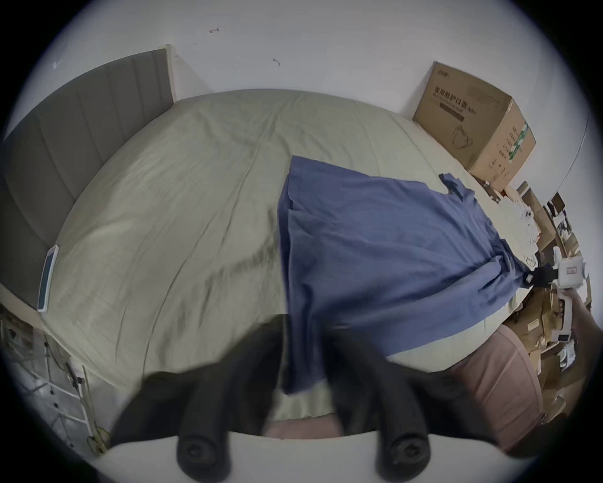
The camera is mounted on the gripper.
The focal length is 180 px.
Prompt: depth check: the surface at (249, 178) beyond the surface at (305, 252)? (yes/no)
Response: yes

Prompt: depth check: the surface at (164, 196) beyond the surface at (232, 275)? (yes/no)
Response: yes

Prompt: depth check: the surface at (186, 358) beyond the surface at (420, 262)? (yes/no)
Response: no

Prompt: is the surface at (311, 87) closer than 30 centimetres to the camera
(yes/no)
Response: no

